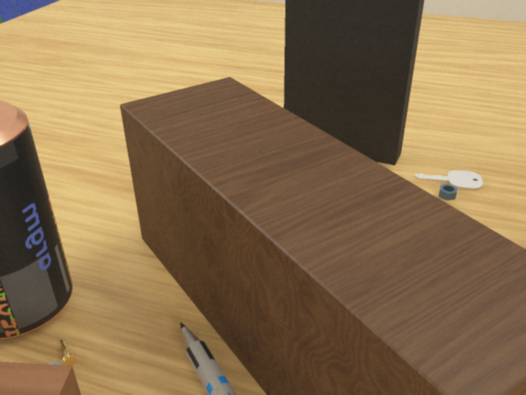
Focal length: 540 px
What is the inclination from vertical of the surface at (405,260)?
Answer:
90 degrees.
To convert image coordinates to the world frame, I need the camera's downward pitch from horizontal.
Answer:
34 degrees.
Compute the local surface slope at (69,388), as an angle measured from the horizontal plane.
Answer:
90 degrees.
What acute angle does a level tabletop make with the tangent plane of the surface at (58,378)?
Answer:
0 degrees.
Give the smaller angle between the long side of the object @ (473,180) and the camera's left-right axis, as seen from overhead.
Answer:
11 degrees.
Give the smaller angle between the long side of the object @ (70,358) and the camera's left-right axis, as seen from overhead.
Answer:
59 degrees.
